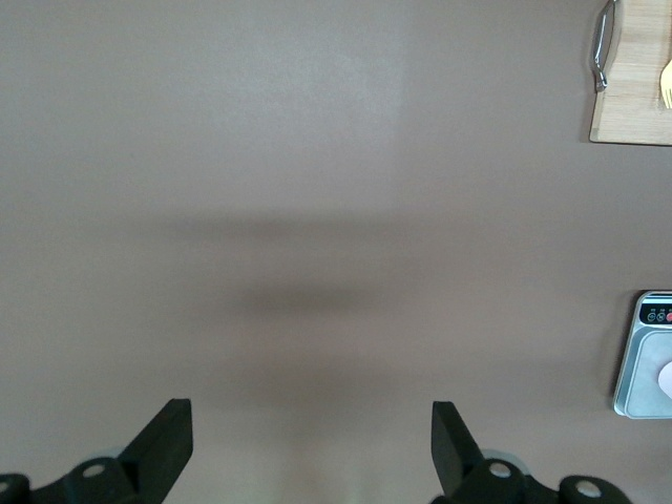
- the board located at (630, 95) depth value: 0.503m
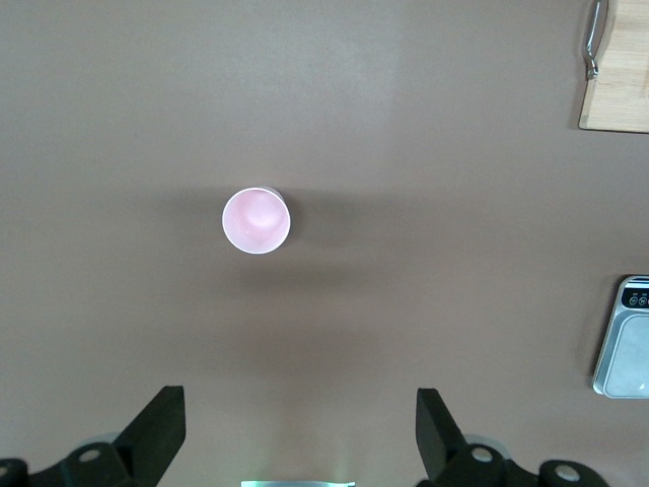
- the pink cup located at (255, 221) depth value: 0.518m
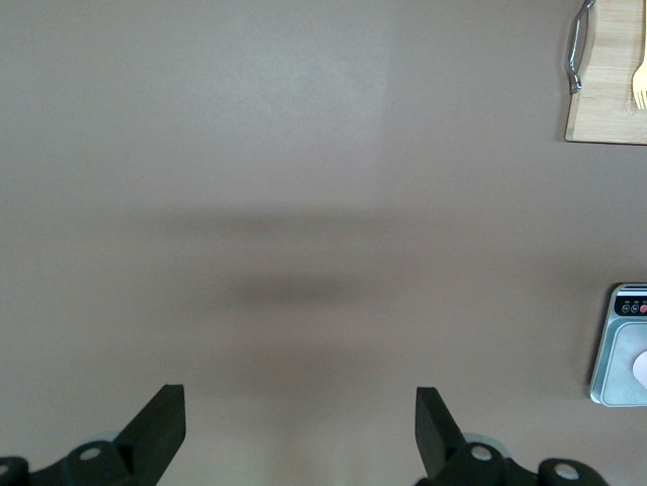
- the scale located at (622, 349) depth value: 0.586m
